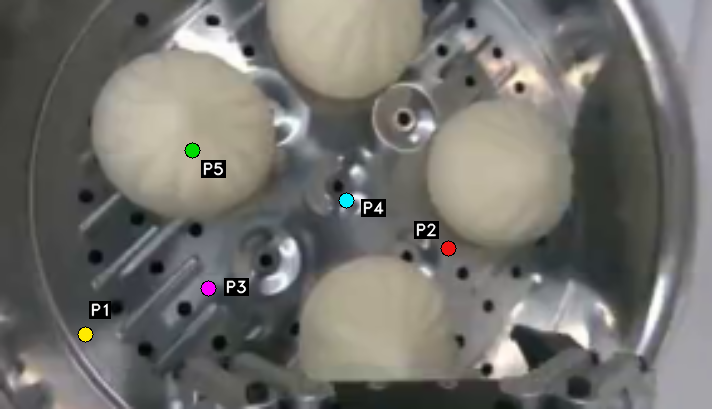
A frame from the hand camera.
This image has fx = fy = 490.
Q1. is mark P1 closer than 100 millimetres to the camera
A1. No

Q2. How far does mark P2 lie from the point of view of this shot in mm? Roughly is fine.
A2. 252

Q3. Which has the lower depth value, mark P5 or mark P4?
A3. mark P5

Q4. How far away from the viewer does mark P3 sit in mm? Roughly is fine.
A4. 231

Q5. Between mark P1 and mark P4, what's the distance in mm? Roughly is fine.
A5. 133

